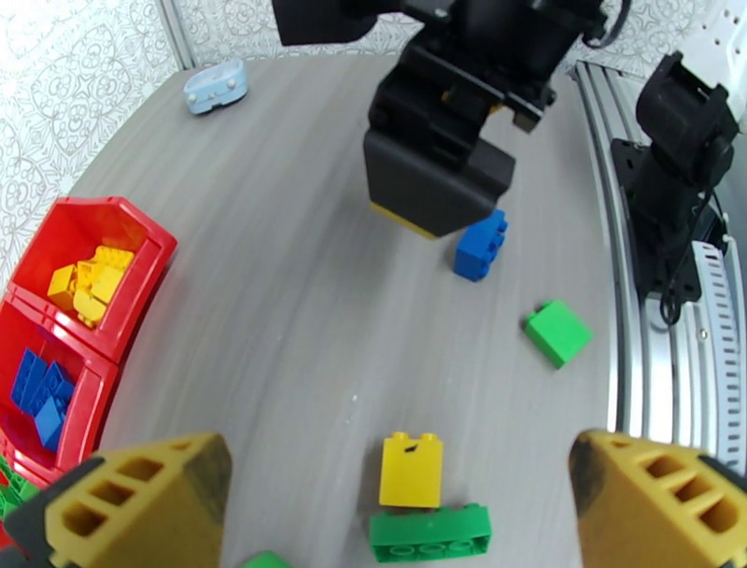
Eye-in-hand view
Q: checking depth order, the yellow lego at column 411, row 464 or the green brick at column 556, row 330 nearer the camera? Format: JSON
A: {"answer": "yellow lego"}
